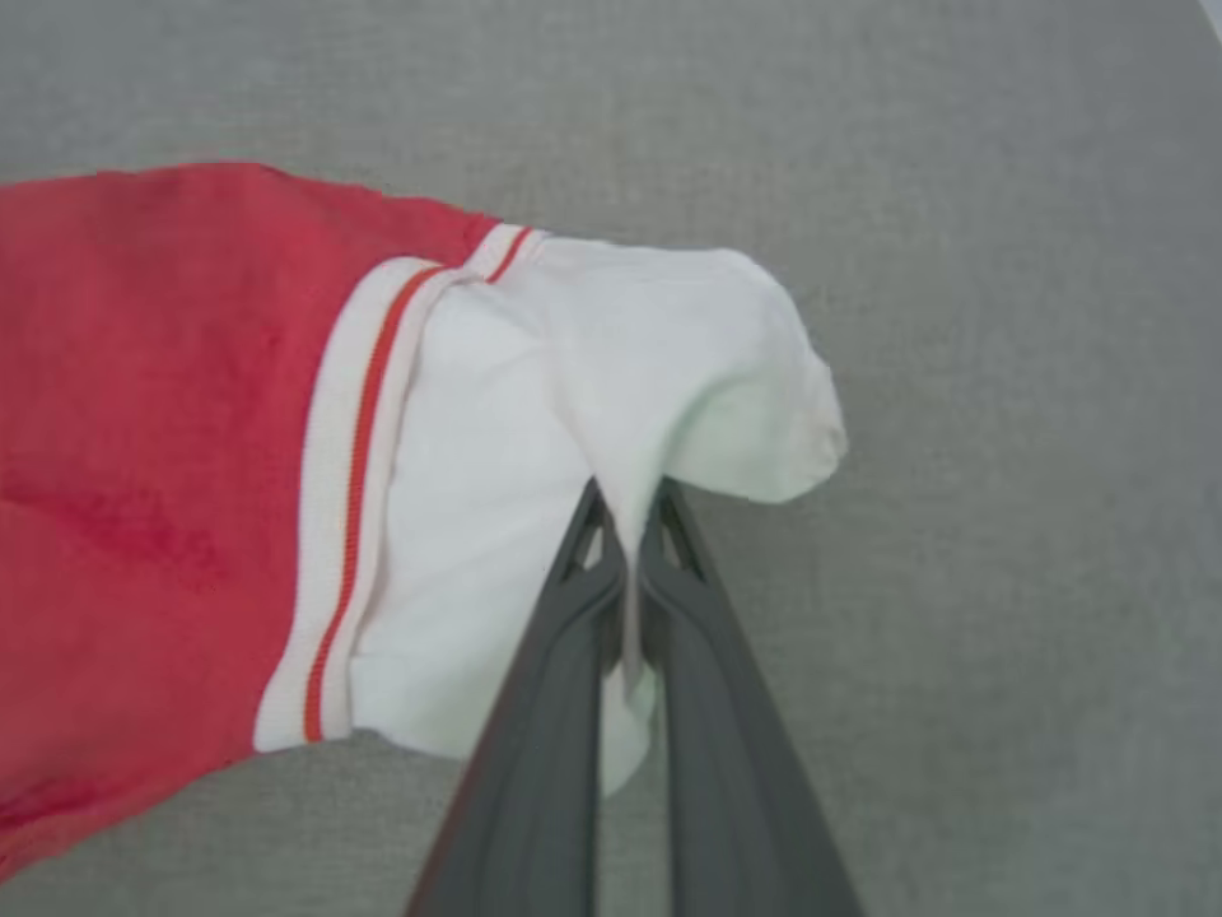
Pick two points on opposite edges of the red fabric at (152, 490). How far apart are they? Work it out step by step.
Real size ≈ 16.5 cm
Endpoints: (152, 172), (152, 801)
Size in pixels = 801 - 172 = 629 px
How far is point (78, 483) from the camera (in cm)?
15.1
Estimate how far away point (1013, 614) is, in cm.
16.5
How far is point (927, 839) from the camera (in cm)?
15.3
